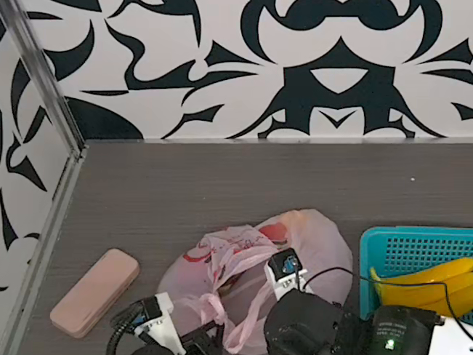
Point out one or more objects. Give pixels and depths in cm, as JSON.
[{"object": "pink case", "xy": [81, 308], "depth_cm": 94.4}]
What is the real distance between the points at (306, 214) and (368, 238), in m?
0.14
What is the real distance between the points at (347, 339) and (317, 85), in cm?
74.5
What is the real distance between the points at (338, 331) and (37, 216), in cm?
87.7
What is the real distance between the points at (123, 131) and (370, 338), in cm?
92.4
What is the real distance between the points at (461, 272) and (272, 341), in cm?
51.1
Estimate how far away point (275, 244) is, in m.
0.95
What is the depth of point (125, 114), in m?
1.24
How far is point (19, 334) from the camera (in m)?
0.99
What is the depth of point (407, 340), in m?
0.51
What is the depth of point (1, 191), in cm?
100.7
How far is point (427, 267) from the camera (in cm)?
99.7
